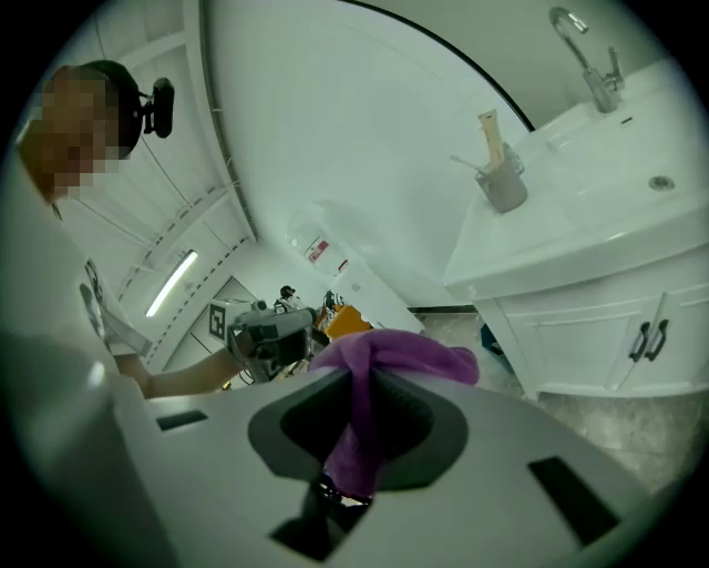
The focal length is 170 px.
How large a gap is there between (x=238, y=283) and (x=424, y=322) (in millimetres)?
3800

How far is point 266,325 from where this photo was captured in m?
0.224

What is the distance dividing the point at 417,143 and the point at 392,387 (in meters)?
0.761

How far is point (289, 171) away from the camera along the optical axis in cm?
109.1

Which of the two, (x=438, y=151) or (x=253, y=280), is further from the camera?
(x=253, y=280)

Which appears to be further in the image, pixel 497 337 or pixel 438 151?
pixel 438 151

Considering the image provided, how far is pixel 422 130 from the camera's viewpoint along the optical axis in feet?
1.519

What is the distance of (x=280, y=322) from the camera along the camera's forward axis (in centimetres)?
22.7

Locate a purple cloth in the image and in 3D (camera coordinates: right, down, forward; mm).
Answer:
(387, 357), at (19, 51, 105)

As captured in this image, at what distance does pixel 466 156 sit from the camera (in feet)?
1.462

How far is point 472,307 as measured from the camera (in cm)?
104.7

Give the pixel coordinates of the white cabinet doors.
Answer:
[605,332]

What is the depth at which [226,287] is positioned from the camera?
3.232 meters

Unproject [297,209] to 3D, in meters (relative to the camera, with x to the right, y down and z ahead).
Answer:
(-0.575, -0.687, 1.455)

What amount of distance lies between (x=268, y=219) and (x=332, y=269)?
162.4 cm

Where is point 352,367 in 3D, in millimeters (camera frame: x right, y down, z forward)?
(-4, 57, 105)

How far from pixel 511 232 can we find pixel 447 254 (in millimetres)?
664

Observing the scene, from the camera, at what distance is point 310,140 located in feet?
2.526

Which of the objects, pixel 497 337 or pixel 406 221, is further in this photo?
pixel 406 221
